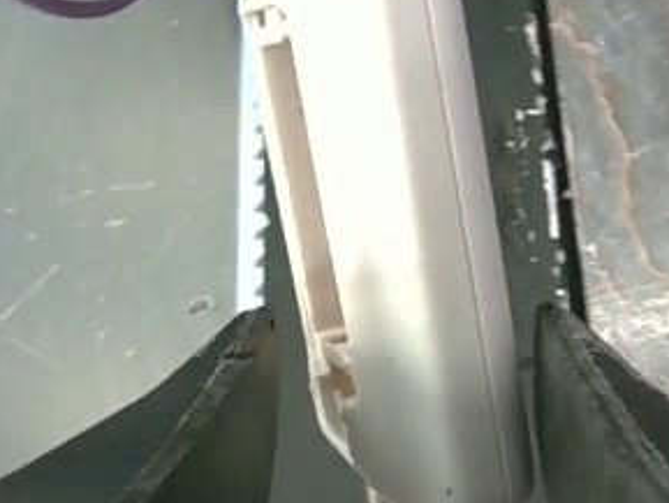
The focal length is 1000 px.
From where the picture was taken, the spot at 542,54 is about 32.7 cm away.
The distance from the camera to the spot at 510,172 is 32.2 cm.
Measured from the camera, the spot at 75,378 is 41.3 cm away.
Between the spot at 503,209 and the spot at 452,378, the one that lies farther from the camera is the spot at 503,209.
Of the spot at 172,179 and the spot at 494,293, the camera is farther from the spot at 172,179.
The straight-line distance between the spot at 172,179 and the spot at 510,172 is 15.3 cm.
